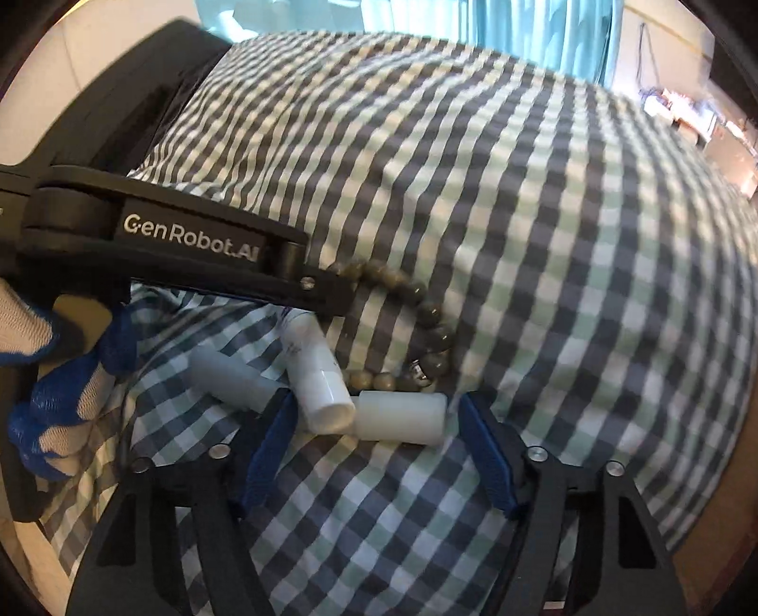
[request] how long the white cylinder in real life
[reply] 1.4 inches
